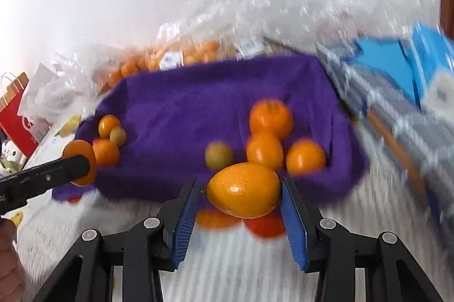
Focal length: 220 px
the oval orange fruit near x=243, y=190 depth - 4.0in.
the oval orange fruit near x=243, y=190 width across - 1.5in.
